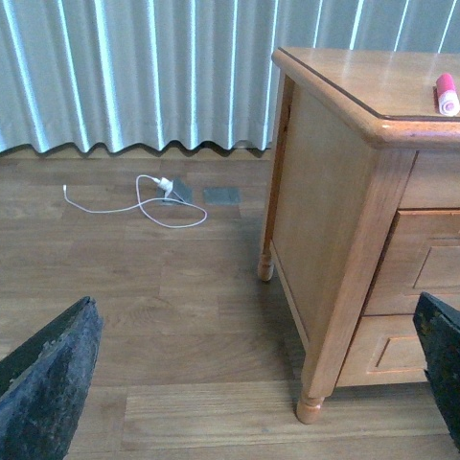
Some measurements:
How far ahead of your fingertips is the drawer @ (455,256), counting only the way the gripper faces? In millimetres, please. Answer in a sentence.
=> For the fingertips to be even with the drawer @ (455,256), the arm must advance 276 mm.
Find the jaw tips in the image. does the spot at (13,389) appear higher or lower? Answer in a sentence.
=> In the image, the spot at (13,389) appears lower than the jaw tips.
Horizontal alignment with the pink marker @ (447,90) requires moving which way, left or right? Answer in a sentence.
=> To line up with the pink marker @ (447,90), the gripper must shift right.
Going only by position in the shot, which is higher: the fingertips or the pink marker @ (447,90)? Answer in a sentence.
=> In the shot, the pink marker @ (447,90) appears higher than the fingertips.
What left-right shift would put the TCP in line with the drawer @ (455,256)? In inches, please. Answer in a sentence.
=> To line the gripper up with the drawer @ (455,256), it needs to move 10.2 in to the right.
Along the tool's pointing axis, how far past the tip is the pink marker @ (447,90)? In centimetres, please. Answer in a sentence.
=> The gripper's remaining advance to be level with the pink marker @ (447,90) is 30.4 cm.
